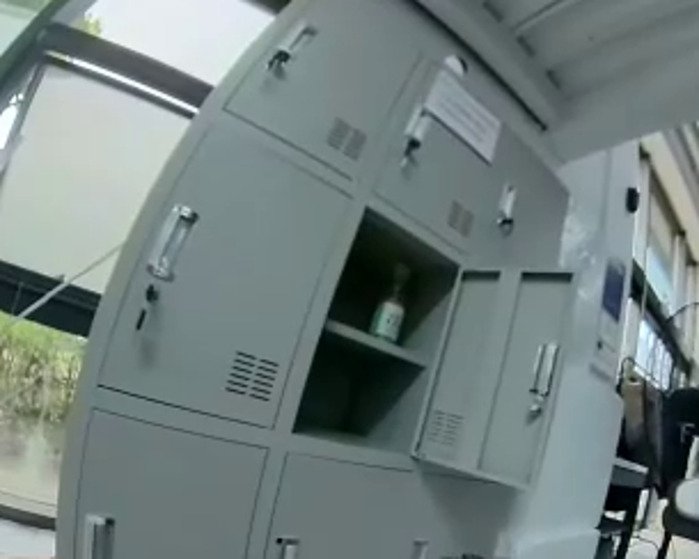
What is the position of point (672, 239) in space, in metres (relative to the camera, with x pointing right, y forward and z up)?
(4.204, 3.536, 0.869)

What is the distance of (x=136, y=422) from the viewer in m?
0.445

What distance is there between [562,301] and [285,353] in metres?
0.494

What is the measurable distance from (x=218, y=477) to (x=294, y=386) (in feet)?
0.599

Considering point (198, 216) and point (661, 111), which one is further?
point (661, 111)

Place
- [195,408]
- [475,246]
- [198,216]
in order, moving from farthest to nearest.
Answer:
1. [475,246]
2. [198,216]
3. [195,408]

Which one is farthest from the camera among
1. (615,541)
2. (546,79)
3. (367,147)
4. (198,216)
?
(546,79)

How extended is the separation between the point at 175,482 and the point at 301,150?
559mm

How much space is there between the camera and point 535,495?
0.647m

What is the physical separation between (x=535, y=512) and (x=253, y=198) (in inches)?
36.12

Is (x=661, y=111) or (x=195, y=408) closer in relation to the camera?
(x=195, y=408)

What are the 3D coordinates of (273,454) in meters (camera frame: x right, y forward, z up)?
(-0.131, 0.508, -0.265)

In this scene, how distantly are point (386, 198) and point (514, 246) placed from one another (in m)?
0.372

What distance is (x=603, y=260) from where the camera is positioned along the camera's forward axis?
1838 millimetres

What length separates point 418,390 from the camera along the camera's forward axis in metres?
0.711

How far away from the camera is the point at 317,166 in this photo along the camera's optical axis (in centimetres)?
63.7

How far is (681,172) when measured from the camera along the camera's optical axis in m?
3.225

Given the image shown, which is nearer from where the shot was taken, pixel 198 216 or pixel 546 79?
pixel 198 216

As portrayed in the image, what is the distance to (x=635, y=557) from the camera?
1466 millimetres

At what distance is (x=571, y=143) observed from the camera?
1689mm

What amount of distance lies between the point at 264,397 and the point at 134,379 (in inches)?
7.44

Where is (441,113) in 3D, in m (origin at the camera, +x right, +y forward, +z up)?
(0.190, 0.787, 0.389)

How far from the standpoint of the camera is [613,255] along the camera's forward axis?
6.231ft
